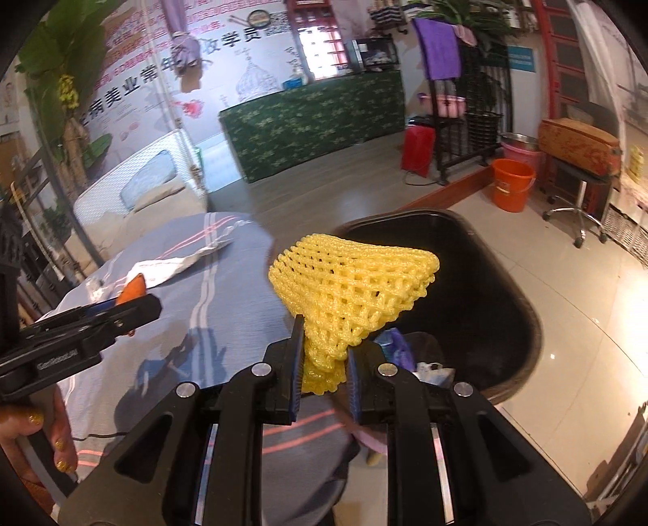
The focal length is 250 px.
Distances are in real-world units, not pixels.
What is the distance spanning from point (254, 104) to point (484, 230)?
198.3 cm

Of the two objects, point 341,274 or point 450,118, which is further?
point 450,118

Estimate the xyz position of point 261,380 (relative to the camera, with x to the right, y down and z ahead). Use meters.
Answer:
(-0.020, 0.036, 0.068)

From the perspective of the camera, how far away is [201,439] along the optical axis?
0.166 feet

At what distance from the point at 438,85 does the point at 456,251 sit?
1.306 metres

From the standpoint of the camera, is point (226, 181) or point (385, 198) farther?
point (226, 181)

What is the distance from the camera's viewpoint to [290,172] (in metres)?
2.089

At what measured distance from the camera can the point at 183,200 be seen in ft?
3.989

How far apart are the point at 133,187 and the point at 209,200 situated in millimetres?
877

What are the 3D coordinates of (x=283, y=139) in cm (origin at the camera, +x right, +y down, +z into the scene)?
(-38.5, -109.8, 202.7)

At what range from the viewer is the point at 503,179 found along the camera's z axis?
1.118 m

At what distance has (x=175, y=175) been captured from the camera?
151.2 centimetres

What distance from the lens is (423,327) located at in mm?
508

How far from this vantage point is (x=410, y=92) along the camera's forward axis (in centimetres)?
215.8

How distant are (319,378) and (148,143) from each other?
9.009 feet

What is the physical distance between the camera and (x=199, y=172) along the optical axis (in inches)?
47.78

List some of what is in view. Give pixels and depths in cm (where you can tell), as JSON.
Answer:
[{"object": "rolling stool", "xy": [582, 191]}, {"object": "yellow foam fruit net", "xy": [352, 283]}, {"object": "orange bucket", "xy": [512, 184], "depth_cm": 108.2}, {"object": "white bench", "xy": [101, 198]}, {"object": "black trash bin", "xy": [506, 308], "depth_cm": 21.6}, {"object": "green-covered counter", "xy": [315, 121], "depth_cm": 204.7}]

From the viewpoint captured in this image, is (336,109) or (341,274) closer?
(341,274)
